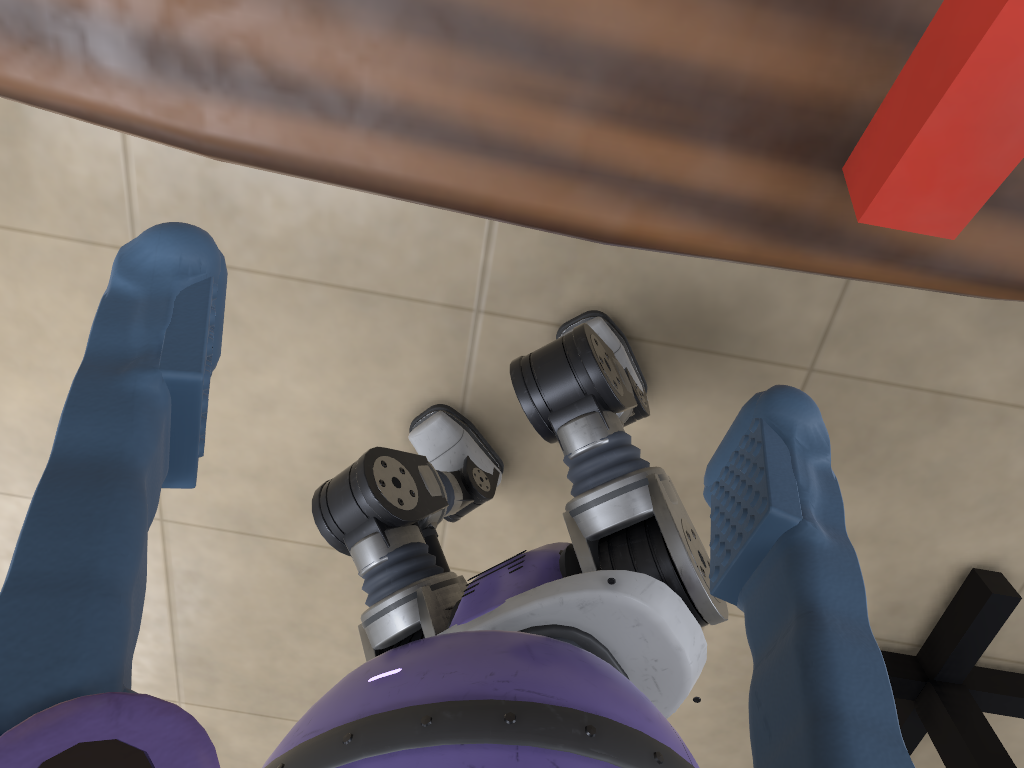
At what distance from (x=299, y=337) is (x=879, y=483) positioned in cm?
112.9

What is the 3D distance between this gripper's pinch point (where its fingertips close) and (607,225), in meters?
0.254

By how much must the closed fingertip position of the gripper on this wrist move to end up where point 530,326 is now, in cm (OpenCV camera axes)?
(3.7, -9.8, 106.1)

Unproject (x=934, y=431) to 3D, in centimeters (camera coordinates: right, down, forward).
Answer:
(77.6, 8.7, 124.7)

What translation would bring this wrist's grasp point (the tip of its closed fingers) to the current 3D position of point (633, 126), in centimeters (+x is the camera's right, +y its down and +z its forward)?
(6.6, -12.7, 20.7)

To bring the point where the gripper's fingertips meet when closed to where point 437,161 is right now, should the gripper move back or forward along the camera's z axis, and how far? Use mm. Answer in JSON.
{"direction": "forward", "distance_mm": 221}

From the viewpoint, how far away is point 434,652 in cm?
53.6

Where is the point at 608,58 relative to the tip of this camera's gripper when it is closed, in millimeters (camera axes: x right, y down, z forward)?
(51, -155, 194)

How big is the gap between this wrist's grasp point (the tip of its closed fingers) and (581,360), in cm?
69.8

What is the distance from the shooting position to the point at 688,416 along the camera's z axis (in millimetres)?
1262

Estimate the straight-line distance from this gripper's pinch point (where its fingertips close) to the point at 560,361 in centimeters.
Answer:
70.9

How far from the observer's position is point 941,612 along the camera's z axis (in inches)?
57.01

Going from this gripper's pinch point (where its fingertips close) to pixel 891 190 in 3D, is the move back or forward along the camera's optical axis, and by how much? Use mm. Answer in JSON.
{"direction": "forward", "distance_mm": 151}

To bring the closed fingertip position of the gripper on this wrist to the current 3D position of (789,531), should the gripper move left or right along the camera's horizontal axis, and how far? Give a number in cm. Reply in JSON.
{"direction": "right", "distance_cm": 4.8}

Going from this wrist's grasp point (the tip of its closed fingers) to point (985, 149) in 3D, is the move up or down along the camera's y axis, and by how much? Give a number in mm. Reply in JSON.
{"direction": "up", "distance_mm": 89}

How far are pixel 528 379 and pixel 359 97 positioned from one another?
1.761 feet

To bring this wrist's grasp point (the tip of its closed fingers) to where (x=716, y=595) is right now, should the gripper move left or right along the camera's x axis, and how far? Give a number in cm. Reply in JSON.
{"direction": "right", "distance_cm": 3.9}

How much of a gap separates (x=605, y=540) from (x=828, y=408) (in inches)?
25.40

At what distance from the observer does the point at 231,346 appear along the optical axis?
1249 millimetres

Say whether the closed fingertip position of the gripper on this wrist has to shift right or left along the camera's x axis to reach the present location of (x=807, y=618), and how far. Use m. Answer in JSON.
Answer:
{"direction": "right", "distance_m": 0.044}
